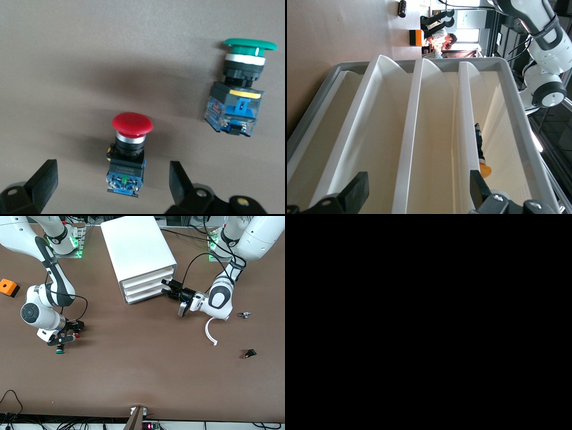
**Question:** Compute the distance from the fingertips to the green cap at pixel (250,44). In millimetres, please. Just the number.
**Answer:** 145

